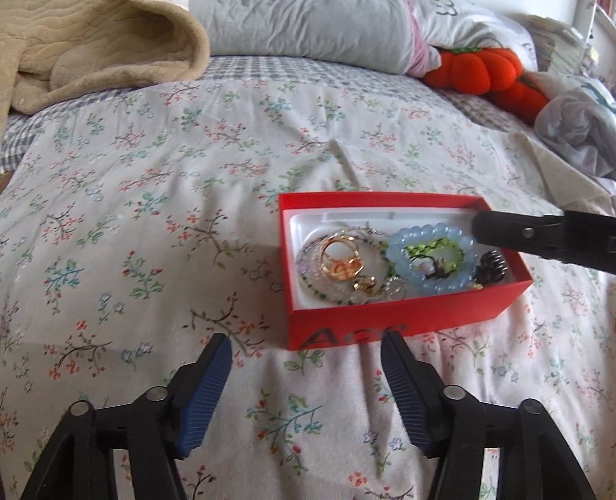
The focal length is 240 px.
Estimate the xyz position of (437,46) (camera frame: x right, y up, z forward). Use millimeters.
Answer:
(383, 636, 602)

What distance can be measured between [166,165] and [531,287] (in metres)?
0.427

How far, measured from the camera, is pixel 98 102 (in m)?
0.332

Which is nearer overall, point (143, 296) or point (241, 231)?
point (143, 296)

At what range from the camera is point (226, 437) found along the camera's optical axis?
0.449 feet

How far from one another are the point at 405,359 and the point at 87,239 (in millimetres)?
266

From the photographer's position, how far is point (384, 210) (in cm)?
20.8

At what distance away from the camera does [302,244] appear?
0.192 m

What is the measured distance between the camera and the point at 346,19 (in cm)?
48.0

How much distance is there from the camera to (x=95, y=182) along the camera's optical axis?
24.9cm

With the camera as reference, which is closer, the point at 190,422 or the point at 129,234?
the point at 190,422

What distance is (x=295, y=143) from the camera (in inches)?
14.28

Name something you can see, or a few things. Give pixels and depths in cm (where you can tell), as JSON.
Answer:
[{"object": "blue bead bracelet", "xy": [442, 287]}, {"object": "clear bead string", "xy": [319, 289]}, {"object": "beige blanket", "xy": [96, 57]}, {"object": "green bead bracelet", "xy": [454, 246]}, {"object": "red box", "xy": [404, 319], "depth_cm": 16.2}, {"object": "grey pillow", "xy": [308, 30], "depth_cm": 50.3}]

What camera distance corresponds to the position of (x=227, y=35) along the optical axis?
19.37 inches

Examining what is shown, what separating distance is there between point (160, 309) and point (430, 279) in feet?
0.601

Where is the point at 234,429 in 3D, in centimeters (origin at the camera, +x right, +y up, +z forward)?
(-4.4, -10.0, 14.1)

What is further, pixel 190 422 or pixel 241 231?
pixel 241 231

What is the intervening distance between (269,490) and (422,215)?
220mm
